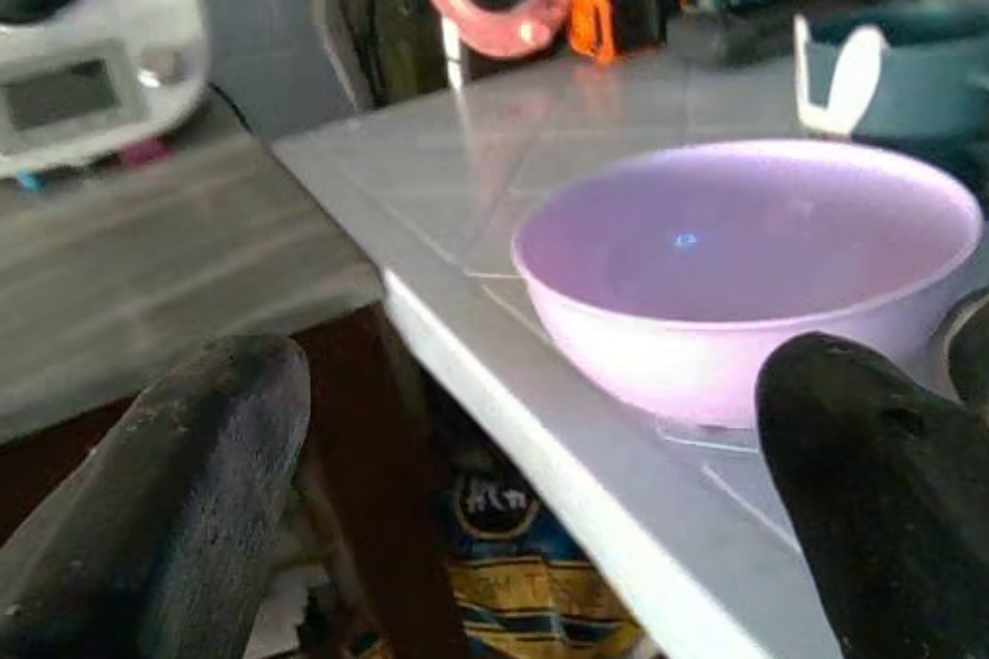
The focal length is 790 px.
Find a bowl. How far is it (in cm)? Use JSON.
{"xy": [675, 266], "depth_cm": 29.4}
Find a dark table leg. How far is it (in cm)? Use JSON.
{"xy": [369, 407], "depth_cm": 45.3}
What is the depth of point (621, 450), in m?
0.255
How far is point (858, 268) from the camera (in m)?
0.265
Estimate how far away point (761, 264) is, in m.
0.287
